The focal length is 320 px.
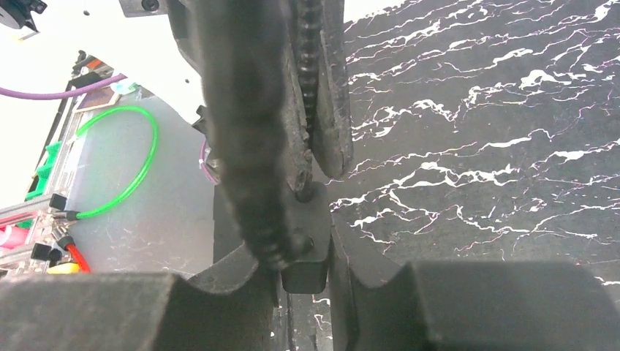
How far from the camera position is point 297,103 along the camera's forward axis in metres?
0.088

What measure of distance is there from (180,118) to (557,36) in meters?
0.670

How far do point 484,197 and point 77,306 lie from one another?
433 mm

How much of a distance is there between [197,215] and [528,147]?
499 millimetres

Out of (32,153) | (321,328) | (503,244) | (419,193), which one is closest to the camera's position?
(503,244)

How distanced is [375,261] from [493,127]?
1.380 ft

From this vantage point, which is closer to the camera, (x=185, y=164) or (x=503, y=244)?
(x=503, y=244)

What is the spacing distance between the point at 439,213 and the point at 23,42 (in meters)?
1.384

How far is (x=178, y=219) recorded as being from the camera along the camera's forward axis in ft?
1.787

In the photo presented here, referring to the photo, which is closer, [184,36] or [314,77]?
[314,77]

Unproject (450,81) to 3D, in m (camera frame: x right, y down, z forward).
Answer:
(0.214, -0.149, 0.482)

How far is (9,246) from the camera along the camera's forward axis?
25.81 inches

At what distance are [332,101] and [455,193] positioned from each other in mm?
369

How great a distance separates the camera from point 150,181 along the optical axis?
0.610 metres

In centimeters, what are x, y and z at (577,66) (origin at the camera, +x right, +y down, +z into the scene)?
(36.1, -15.1, 42.4)

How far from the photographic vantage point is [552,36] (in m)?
0.457

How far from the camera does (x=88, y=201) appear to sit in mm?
647

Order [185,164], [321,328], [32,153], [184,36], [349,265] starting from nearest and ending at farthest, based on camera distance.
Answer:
[349,265] < [184,36] < [321,328] < [185,164] < [32,153]

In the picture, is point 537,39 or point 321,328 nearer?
point 321,328

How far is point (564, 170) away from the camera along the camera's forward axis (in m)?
0.375

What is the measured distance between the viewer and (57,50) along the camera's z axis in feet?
3.509

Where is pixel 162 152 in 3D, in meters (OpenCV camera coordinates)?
(-0.298, -0.053, 0.635)

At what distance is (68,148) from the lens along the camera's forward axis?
2.492 ft
